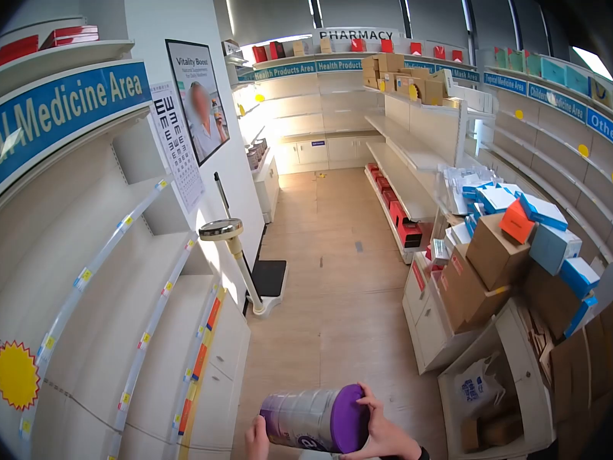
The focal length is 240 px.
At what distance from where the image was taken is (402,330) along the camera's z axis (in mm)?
1618

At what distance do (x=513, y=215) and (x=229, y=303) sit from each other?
4.545 feet

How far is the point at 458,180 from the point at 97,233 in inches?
71.75

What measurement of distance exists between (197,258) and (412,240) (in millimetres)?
1672

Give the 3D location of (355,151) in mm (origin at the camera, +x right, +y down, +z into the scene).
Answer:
(835, -1310, 3742)

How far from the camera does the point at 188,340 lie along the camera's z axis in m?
0.843

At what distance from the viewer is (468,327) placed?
757 millimetres

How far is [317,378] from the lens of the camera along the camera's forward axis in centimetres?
124.5

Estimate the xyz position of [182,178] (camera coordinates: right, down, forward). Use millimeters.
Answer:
(-618, -261, 1042)

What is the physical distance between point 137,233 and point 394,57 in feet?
8.130

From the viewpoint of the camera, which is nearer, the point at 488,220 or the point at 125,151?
the point at 488,220

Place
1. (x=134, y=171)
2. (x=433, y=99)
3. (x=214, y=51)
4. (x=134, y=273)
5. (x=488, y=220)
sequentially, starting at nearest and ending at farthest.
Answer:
(x=488, y=220) → (x=134, y=273) → (x=134, y=171) → (x=433, y=99) → (x=214, y=51)

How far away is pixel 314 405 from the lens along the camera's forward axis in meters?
0.290

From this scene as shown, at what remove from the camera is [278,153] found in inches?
134.84

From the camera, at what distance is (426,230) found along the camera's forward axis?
2017 mm

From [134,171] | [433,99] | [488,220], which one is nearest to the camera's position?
[488,220]

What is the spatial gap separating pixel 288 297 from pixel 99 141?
1.659 meters

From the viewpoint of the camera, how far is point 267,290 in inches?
68.69

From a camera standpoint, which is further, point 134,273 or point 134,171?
point 134,171

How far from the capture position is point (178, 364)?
0.742 m

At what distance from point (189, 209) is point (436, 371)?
1810mm

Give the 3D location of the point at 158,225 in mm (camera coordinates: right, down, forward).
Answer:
(-740, -28, 1012)
